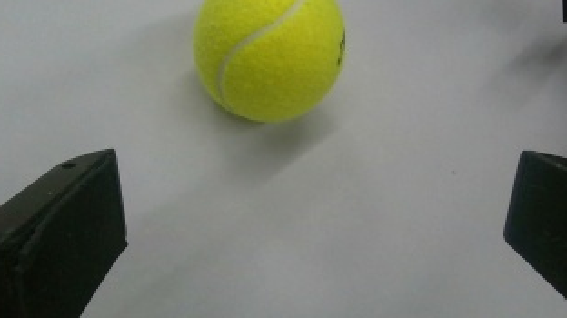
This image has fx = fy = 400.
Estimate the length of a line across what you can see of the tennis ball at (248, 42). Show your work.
Actual size ≈ 6.1 cm
Endpoints: (193, 42), (344, 42)
Size in the image = 344 − 193 = 151 px
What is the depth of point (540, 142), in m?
0.245
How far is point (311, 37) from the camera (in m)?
0.147
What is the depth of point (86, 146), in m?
0.167
